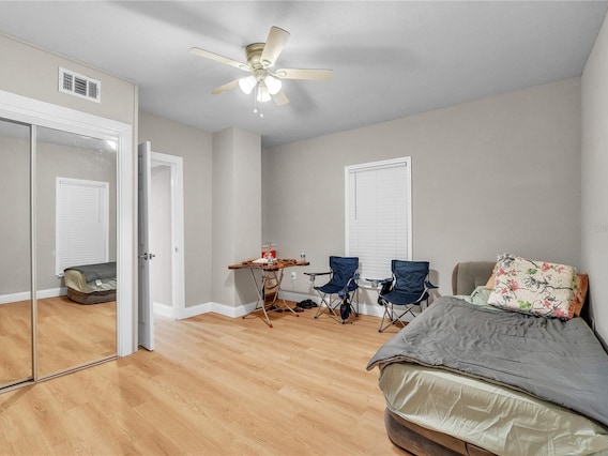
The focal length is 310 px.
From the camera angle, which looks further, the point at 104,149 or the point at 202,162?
the point at 202,162

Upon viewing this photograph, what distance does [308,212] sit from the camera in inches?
203

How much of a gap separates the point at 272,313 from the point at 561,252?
3540 mm

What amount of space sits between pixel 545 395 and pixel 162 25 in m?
3.19

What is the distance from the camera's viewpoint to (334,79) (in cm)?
310

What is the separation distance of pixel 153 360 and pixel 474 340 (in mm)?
2782

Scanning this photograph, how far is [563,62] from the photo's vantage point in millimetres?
2885

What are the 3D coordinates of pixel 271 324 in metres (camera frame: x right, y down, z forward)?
(-0.43, 1.26, 3.99)

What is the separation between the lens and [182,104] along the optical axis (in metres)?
3.58

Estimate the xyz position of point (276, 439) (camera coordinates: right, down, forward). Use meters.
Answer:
(-0.17, 1.29, 1.87)

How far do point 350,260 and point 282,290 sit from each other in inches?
58.7

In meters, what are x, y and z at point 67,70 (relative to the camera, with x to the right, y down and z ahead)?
(-2.07, -1.38, 2.60)

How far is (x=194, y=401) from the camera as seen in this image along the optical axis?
88.0 inches

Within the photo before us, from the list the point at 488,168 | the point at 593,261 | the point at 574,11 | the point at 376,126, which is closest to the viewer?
the point at 574,11

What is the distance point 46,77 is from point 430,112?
4.08 m

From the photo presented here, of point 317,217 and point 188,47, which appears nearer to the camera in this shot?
point 188,47

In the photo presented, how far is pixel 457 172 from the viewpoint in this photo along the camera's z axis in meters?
3.84

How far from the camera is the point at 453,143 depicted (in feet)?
12.7

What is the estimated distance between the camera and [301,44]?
8.12ft

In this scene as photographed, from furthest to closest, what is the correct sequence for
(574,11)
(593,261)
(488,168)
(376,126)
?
(376,126) > (488,168) > (593,261) > (574,11)

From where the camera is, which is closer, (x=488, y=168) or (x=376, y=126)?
(x=488, y=168)

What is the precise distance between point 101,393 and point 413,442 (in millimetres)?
2259

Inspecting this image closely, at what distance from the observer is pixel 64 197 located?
8.64ft
